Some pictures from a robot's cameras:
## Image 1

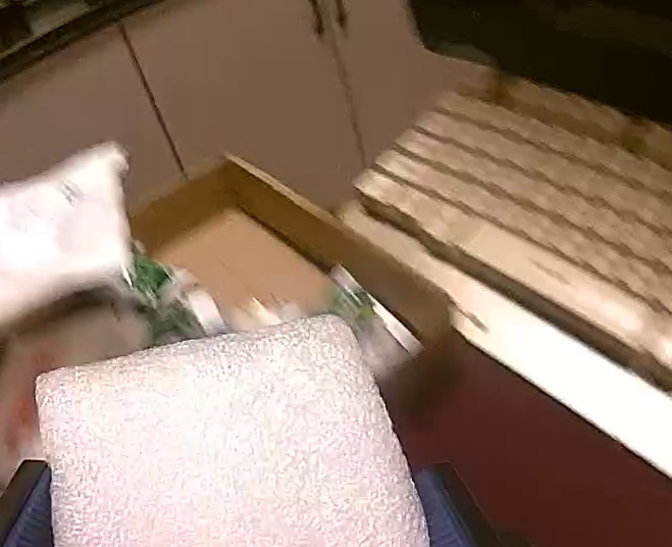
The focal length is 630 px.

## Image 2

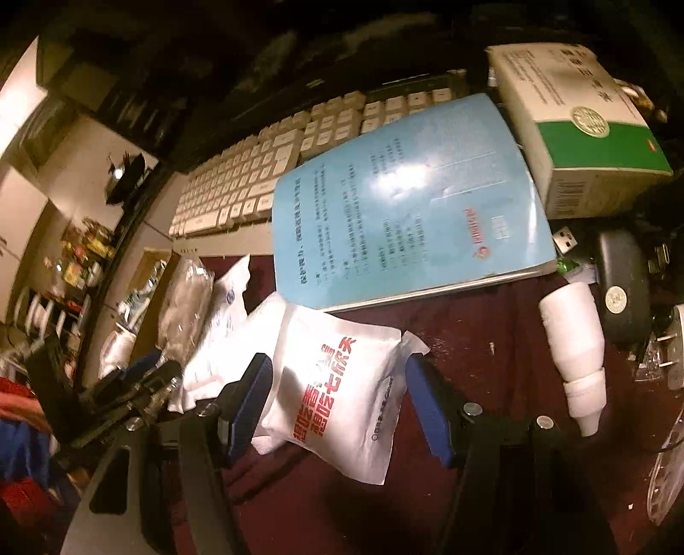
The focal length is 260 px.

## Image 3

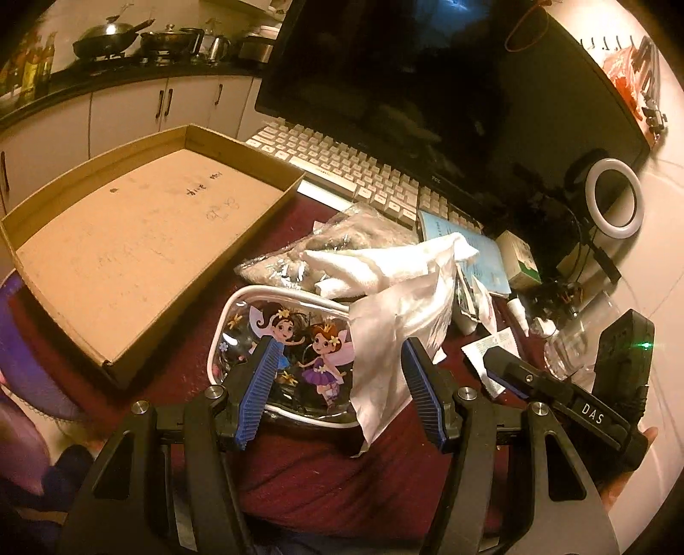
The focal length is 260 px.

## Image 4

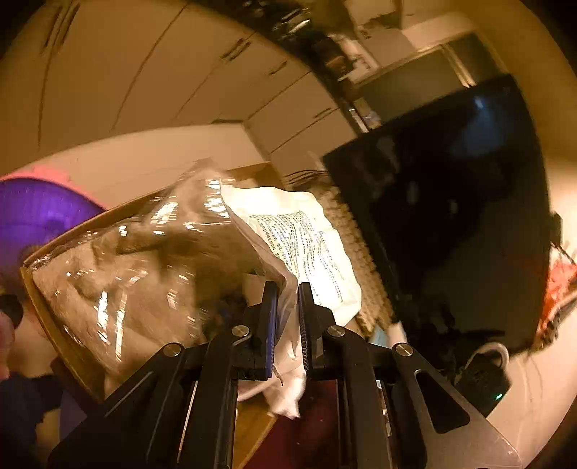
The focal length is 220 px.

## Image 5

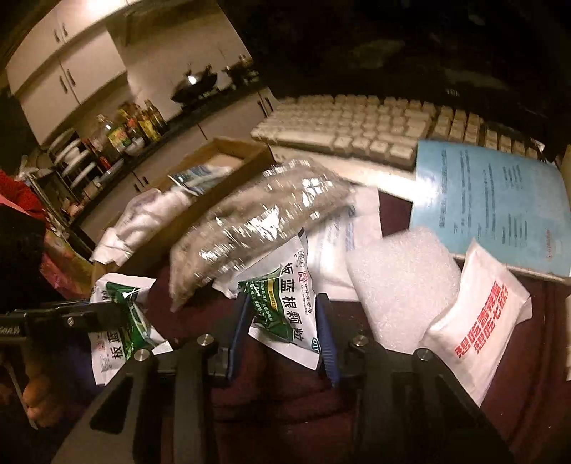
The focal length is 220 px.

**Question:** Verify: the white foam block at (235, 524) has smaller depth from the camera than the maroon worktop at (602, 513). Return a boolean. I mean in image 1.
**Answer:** true

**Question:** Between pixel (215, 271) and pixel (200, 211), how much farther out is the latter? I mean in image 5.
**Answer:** 7 cm

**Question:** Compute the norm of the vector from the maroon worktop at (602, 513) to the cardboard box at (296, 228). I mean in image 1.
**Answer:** 21 cm

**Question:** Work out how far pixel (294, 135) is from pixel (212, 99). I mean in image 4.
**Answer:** 64 cm

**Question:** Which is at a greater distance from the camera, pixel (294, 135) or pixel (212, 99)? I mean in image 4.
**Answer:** pixel (294, 135)

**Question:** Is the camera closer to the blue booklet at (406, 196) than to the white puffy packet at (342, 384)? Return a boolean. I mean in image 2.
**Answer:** false

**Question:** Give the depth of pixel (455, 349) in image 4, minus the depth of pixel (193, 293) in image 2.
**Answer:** 20 cm

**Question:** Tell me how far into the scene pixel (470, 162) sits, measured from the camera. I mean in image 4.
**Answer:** 25 cm

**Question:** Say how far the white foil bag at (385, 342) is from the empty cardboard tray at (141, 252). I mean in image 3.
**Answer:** 19 cm

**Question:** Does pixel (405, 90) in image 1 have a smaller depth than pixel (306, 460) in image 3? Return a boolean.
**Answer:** false

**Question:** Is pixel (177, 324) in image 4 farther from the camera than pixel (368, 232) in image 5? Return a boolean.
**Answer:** false

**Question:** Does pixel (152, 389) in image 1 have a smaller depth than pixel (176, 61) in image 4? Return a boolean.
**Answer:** true

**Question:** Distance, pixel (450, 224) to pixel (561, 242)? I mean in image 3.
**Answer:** 25 cm

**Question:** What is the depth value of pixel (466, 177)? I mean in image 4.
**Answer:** 27 cm

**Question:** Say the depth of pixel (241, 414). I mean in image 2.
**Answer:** 8 cm

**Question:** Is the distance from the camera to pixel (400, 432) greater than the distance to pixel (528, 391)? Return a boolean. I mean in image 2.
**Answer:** true

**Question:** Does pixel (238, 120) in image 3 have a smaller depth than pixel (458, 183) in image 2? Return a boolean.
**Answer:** false

